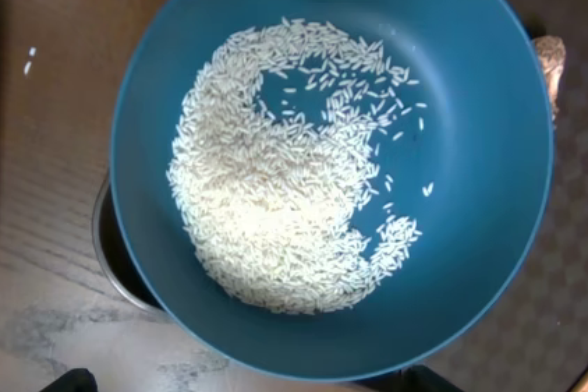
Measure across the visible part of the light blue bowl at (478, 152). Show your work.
True span ≈ 19.8 cm
Edges: (112, 179), (549, 179)
Span in the image = 549 - 112 = 437 px
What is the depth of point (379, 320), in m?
0.242
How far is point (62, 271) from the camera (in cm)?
24.6
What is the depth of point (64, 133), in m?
0.234
